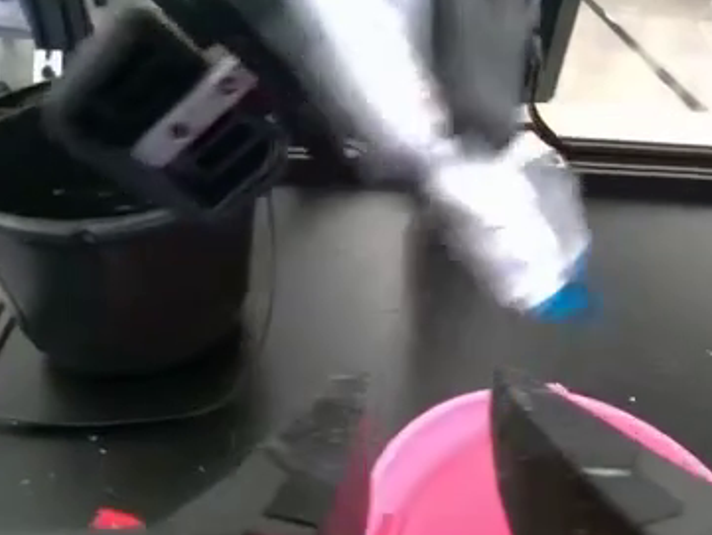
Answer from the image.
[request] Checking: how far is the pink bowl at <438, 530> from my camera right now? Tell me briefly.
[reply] Maybe 0.284 meters.
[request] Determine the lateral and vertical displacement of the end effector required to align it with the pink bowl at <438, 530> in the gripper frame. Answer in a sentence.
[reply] It's 0.022 meters right and 0.141 meters down in the gripper's frame.
